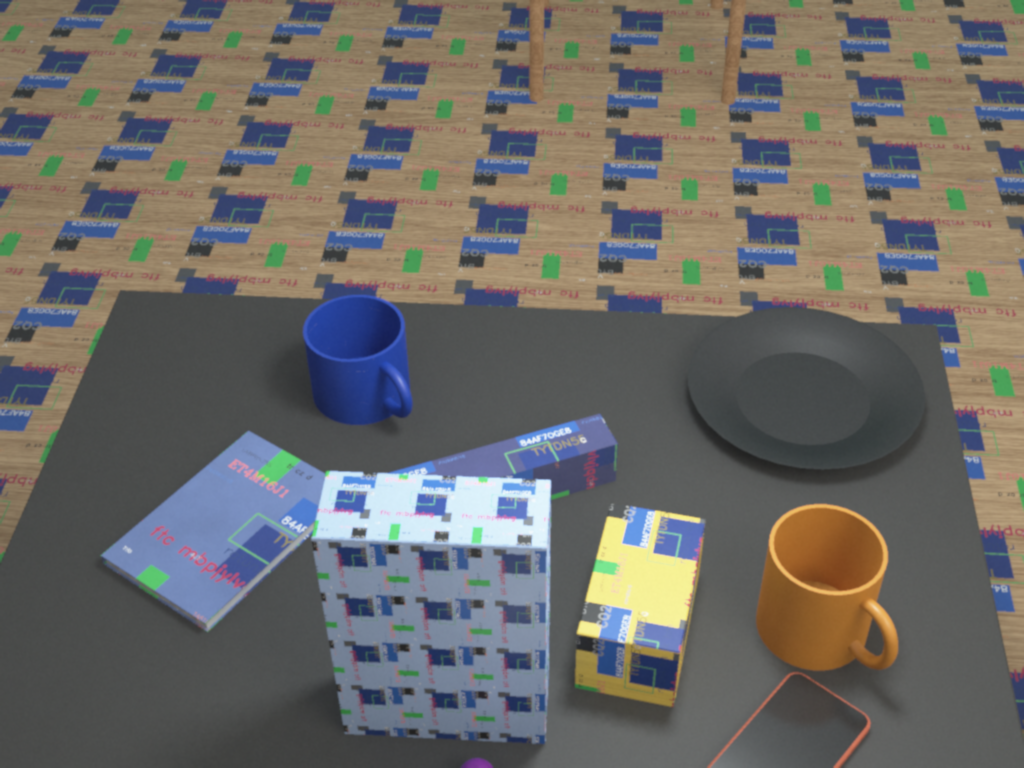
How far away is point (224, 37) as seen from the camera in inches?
117.32

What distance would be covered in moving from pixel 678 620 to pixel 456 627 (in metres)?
0.178

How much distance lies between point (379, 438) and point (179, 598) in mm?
233

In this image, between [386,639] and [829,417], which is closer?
[386,639]

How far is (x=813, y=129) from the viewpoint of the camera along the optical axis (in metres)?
2.700

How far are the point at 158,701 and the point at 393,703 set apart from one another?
18.8 centimetres

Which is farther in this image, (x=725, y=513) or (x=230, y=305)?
(x=230, y=305)

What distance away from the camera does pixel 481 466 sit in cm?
114.5

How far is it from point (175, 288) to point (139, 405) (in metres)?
1.146

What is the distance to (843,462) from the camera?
1.181 meters

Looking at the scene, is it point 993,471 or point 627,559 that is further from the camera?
point 993,471

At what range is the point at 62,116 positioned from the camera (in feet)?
9.073

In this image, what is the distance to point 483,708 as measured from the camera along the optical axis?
98.3 centimetres

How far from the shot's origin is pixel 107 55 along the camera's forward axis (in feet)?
9.620

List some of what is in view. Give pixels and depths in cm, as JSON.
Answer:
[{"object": "box", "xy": [437, 603], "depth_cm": 90.3}, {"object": "plate", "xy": [806, 388], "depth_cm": 126.9}]

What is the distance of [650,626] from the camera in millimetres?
1000

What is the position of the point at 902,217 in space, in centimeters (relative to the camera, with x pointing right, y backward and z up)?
(69.7, -249.4, 29.7)

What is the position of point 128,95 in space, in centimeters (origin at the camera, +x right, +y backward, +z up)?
(-77.3, -281.8, 58.2)
